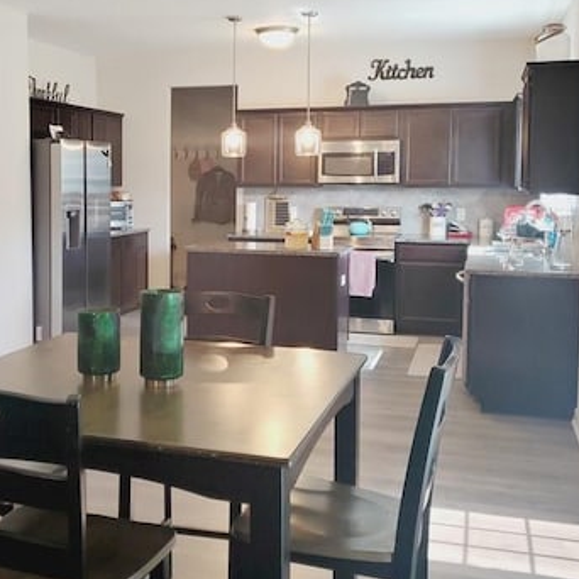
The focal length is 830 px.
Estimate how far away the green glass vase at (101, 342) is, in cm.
230.9
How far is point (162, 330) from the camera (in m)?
2.242
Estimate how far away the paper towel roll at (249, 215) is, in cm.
820.3
